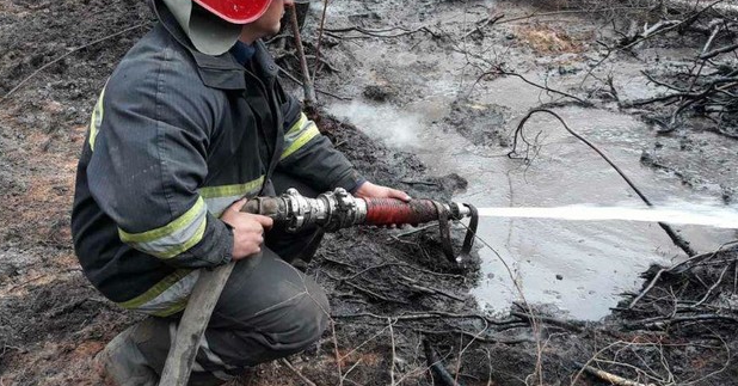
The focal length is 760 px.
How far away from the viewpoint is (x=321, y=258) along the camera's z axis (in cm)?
394

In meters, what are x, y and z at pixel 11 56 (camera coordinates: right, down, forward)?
(-2.88, -1.10, 6.18)

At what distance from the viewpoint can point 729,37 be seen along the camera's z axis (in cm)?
704

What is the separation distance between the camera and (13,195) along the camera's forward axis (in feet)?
14.6

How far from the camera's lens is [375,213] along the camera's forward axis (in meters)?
2.98

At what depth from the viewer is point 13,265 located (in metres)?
3.81

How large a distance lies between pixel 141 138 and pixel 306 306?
35.8 inches

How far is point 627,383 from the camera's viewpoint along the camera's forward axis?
291cm

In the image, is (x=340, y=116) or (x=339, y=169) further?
(x=340, y=116)

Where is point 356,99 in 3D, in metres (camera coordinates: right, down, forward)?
(-0.10, -0.76, 6.18)

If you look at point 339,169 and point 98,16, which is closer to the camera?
point 339,169

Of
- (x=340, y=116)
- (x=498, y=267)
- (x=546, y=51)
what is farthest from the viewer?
(x=546, y=51)

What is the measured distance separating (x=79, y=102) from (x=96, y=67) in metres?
0.55

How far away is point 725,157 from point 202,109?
4.27m

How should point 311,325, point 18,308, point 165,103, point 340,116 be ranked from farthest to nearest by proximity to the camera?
point 340,116 > point 18,308 > point 311,325 > point 165,103

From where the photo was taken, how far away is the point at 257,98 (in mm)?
2688

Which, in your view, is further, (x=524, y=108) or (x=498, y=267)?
(x=524, y=108)

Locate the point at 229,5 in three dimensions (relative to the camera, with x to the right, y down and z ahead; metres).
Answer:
(-0.46, -0.62, 2.51)

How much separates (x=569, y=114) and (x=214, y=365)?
13.4 feet

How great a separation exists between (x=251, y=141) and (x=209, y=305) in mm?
585

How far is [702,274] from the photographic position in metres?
3.83

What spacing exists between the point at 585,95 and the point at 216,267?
4601 mm

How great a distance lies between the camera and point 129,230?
2.33 m
